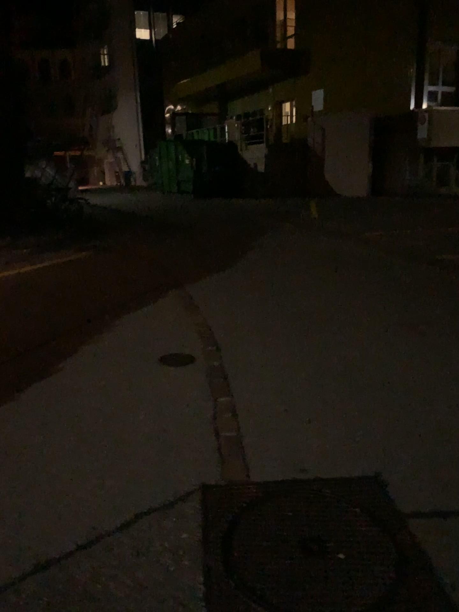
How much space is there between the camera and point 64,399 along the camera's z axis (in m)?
3.13

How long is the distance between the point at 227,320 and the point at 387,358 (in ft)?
5.00

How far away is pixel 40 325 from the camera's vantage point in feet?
14.7

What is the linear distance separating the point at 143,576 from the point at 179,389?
153 cm

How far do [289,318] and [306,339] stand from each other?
576mm

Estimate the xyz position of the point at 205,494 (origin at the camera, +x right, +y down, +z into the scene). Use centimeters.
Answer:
(-10, 87, 226)

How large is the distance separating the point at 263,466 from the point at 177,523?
1.85 feet

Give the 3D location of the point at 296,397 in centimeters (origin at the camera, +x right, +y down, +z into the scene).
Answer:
(42, 61, 318)

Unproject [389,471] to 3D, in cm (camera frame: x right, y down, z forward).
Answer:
(77, 82, 243)

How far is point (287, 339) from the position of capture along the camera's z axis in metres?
4.15

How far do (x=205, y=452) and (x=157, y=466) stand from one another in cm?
27

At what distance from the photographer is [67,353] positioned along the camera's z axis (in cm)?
387

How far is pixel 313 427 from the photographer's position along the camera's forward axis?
2.81 metres

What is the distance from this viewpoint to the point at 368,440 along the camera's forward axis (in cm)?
269

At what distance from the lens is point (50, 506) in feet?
7.12

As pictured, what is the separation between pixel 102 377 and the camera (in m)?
3.45

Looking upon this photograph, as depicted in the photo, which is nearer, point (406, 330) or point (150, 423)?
point (150, 423)

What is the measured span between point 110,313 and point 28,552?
10.2 ft

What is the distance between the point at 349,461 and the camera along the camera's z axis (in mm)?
2504
